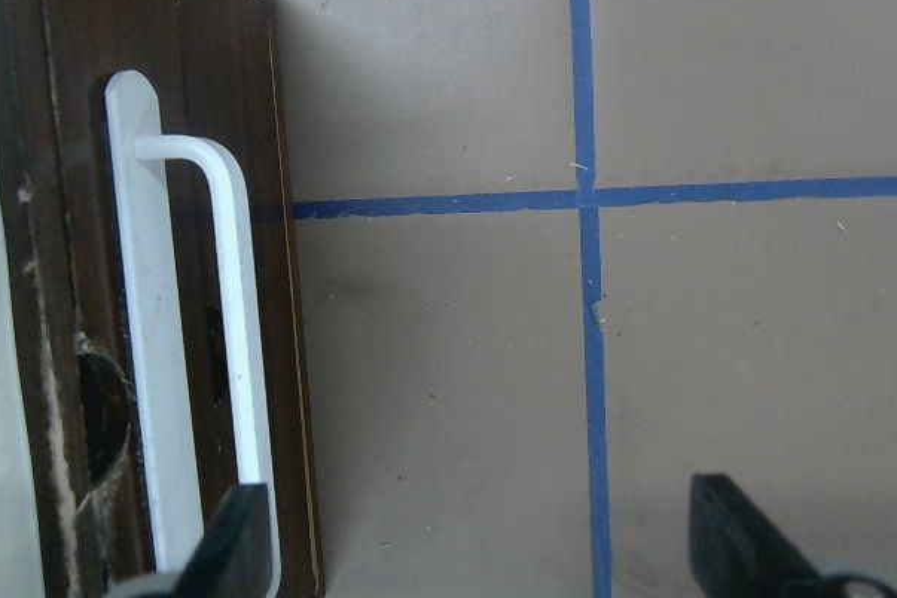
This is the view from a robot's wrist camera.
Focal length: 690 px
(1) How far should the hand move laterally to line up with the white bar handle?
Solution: It's 99 mm left.
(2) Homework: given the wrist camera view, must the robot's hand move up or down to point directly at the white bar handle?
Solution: Go up.
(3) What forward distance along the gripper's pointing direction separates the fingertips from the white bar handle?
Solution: The white bar handle is 59 mm ahead.
